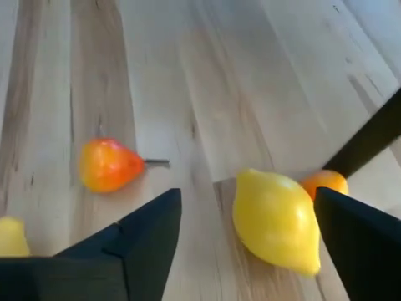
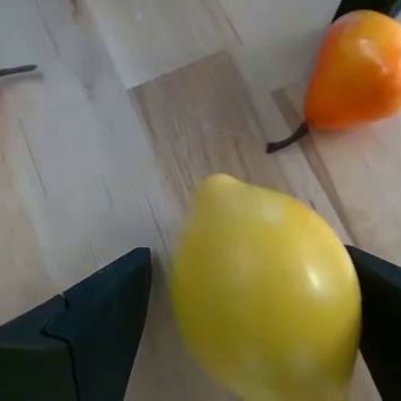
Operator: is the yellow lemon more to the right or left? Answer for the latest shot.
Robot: right
